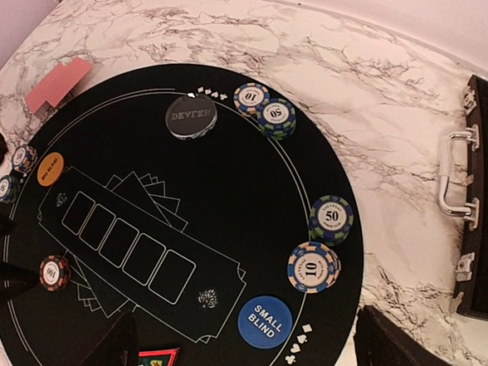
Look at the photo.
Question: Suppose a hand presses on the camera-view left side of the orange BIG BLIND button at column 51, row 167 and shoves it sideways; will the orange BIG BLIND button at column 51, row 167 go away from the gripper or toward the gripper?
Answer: toward the gripper

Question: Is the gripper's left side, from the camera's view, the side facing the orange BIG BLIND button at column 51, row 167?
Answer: yes

